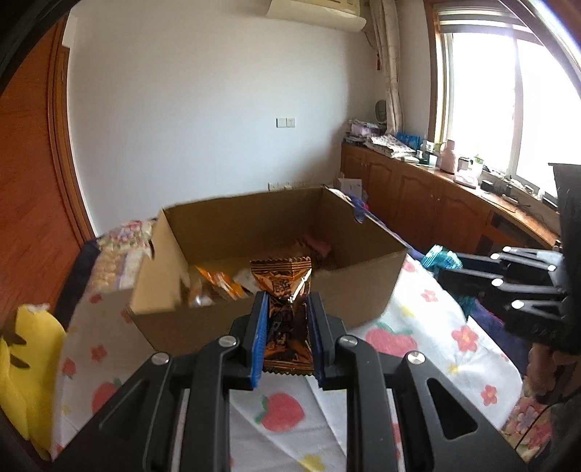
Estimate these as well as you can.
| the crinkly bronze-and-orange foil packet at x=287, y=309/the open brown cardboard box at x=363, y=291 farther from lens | open brown cardboard box |
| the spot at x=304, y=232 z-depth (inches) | 16.4 |
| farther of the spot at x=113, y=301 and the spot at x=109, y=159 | spot at x=109, y=159 |
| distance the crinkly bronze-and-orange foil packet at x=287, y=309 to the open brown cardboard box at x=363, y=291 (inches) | 5.4 |
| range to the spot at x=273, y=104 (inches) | 61.3 |
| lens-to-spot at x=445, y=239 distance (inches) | 45.2 |
